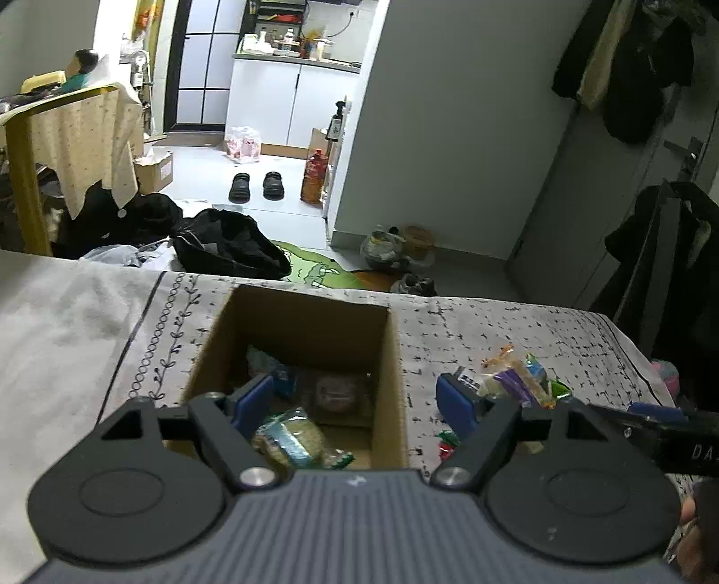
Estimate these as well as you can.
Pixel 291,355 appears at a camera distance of thirty-five centimetres.
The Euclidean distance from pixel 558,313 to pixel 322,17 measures two hundred eighty-one centimetres.
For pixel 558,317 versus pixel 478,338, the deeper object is pixel 558,317.
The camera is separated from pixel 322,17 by one hundred ninety-nine centimetres.
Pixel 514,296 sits one hundred forty-nine centimetres from the camera.
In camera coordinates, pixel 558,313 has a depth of fifty-five centimetres.
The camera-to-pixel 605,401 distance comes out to thirty-eight centimetres.
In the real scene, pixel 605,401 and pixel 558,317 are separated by twenty centimetres, point to point.
